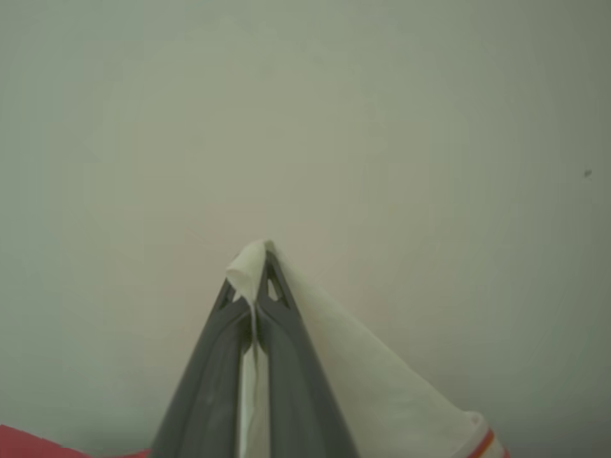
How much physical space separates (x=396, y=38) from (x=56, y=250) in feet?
1.800

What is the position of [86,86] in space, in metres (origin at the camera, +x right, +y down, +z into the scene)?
(-0.296, -0.195, 0.399)

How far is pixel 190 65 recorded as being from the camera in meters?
0.366

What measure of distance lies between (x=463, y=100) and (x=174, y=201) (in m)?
0.354

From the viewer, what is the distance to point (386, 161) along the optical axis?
35.6 centimetres

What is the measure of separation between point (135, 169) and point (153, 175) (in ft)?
0.097

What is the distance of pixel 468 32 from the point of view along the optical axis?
1.041 feet

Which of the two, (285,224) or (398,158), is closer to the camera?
(398,158)

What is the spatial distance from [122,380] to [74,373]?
12.3cm

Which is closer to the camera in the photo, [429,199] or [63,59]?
[429,199]

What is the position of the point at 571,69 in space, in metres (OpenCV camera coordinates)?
(0.239, -0.144, 0.311)

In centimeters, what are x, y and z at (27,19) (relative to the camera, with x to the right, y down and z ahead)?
(-37.0, -28.4, 38.1)

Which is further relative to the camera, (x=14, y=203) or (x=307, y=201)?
(x=14, y=203)

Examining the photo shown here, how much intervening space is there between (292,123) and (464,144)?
179 millimetres

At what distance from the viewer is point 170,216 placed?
0.422m

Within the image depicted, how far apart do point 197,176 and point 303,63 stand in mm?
182

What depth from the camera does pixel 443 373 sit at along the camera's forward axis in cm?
39.8

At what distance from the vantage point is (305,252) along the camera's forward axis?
0.396 m

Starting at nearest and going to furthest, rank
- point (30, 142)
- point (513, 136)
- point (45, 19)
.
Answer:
point (513, 136) → point (45, 19) → point (30, 142)

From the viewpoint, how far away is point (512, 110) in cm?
32.6

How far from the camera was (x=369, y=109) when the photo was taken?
347mm

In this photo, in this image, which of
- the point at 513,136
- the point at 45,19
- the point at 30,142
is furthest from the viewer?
the point at 30,142

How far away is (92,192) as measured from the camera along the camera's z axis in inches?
17.21
